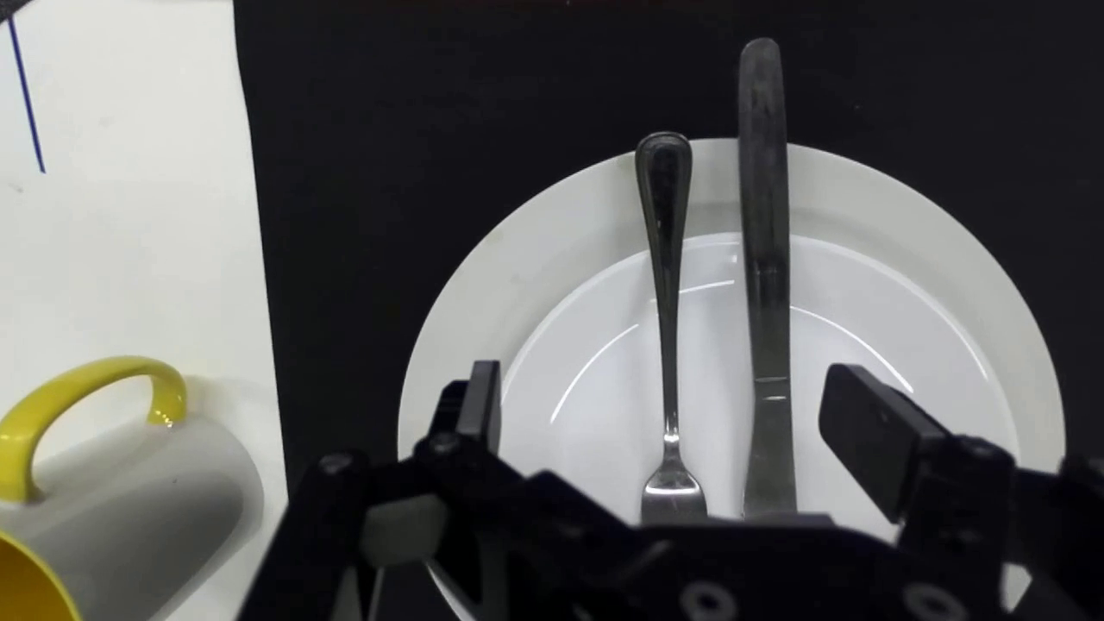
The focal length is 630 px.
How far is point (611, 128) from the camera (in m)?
0.244
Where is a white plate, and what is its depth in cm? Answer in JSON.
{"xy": [535, 250], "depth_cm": 23.8}
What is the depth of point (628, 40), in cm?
23.7
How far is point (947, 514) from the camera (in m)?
0.093
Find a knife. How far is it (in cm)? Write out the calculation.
Location: (766, 285)
Edge pixels: (745, 278), (789, 278)
Size in the image = 789 - 745 = 44 px
Real size ≈ 1.5 cm
Distance from the camera = focal length * real size / size in the image = 630 * 1.5 / 44 = 21.5 cm
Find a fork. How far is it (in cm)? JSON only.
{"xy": [669, 345], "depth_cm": 23.8}
